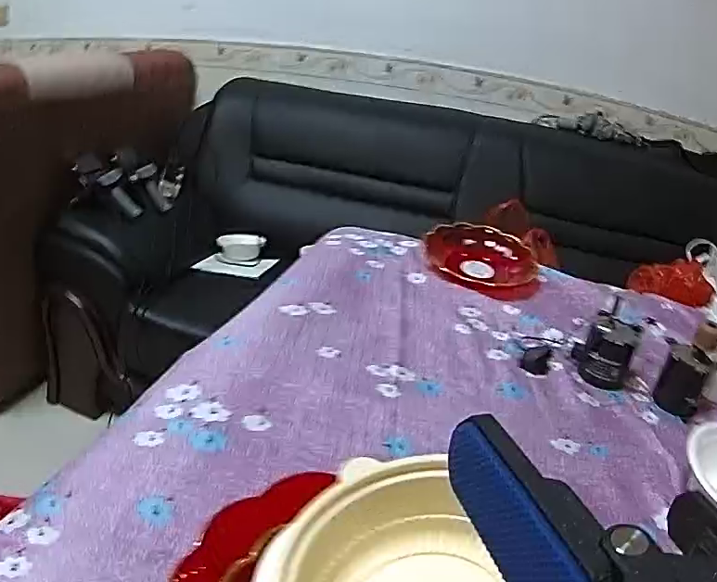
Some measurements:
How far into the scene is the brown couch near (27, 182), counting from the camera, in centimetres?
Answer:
Roughly 116.7 cm
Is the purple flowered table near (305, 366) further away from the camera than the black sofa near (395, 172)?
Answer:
Nope
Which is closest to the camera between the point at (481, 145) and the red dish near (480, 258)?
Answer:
The red dish near (480, 258)
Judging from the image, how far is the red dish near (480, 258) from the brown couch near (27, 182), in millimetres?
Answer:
Roughly 1038 mm
